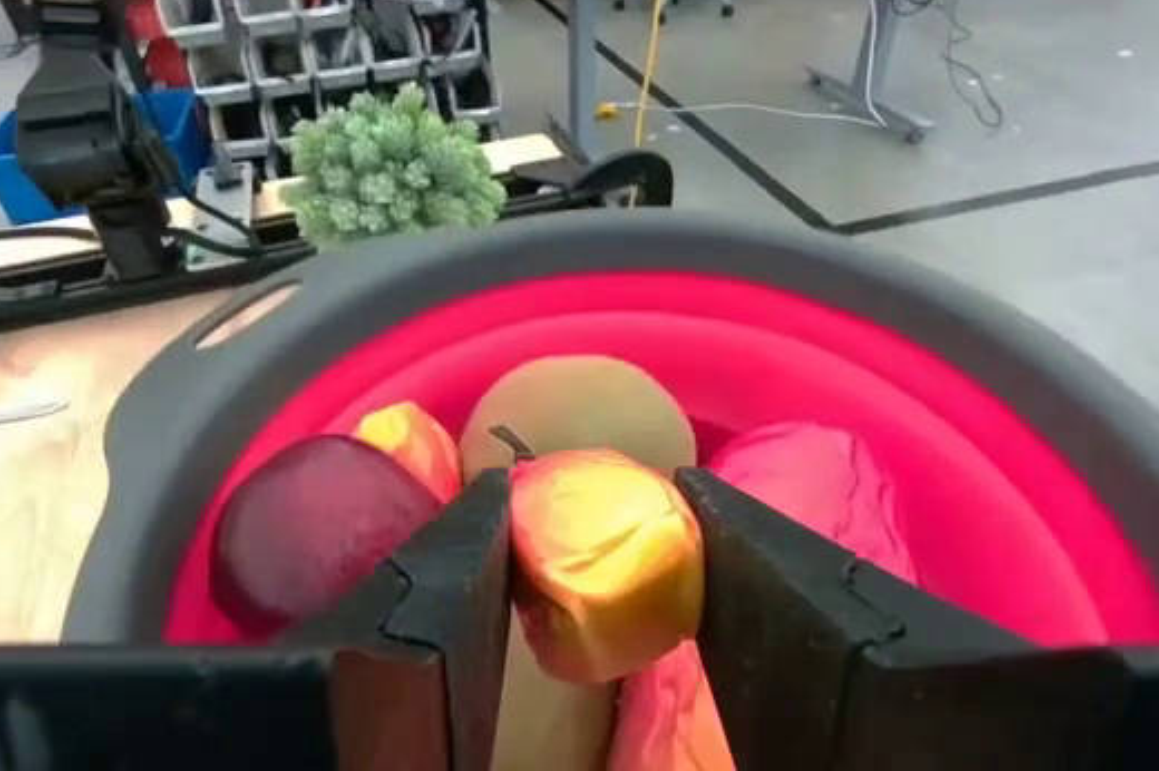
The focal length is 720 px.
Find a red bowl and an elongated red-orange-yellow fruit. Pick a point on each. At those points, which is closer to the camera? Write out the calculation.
Red bowl: pixel (1064, 506), depth ≈ 14.5 cm
Elongated red-orange-yellow fruit: pixel (609, 549), depth ≈ 8.8 cm
Depths: 8.8 < 14.5
Closer to the camera: elongated red-orange-yellow fruit
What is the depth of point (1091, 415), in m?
0.143
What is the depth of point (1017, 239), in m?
2.120
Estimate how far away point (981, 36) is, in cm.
340.1
